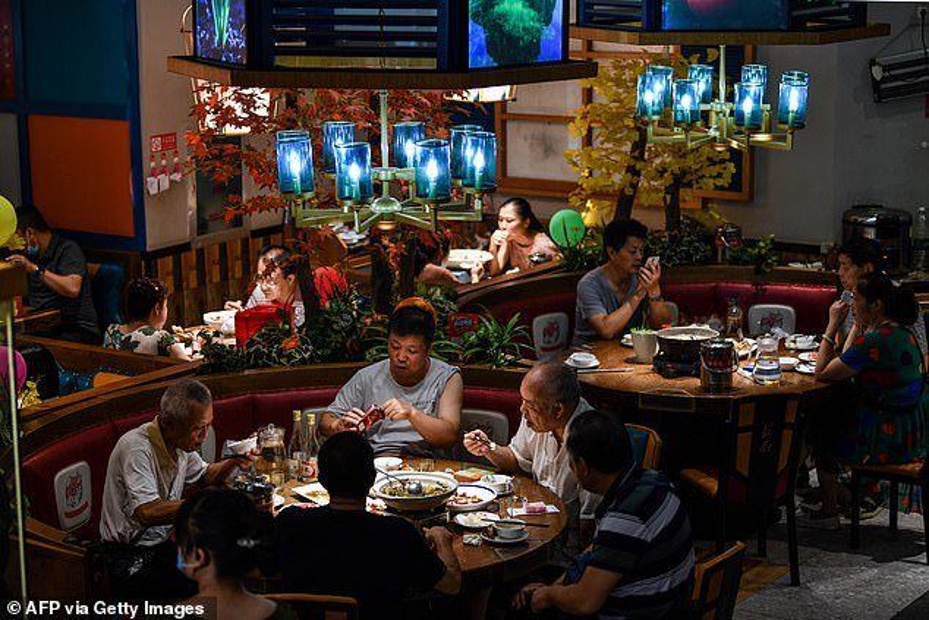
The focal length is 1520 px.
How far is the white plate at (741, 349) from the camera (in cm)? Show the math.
Edges: (725, 340), (755, 340)
Real size ≈ 15.0 cm
Size in the image = 755 - 725 = 30 px
Depth = focal length * real size / size in the image = 1520 * 15.0 / 30 = 760.0 cm
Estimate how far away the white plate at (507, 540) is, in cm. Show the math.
Edges: (482, 539), (528, 536)
Real size ≈ 14.9 cm
Size in the image = sqrt((528 - 482)^2 + (539 - 536)^2) = 46 px
Depth = focal length * real size / size in the image = 1520 * 14.9 / 46 = 492.3 cm
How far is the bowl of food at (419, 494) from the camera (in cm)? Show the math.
Edges: (370, 491), (455, 491)
Real size ≈ 29.0 cm
Size in the image = 455 - 370 = 85 px
Depth = focal length * real size / size in the image = 1520 * 29.0 / 85 = 518.6 cm
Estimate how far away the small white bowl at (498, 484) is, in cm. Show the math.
Edges: (480, 482), (513, 485)
Real size ≈ 11.7 cm
Size in the image = sqrt((513 - 480)^2 + (485 - 482)^2) = 33 px
Depth = focal length * real size / size in the image = 1520 * 11.7 / 33 = 538.9 cm
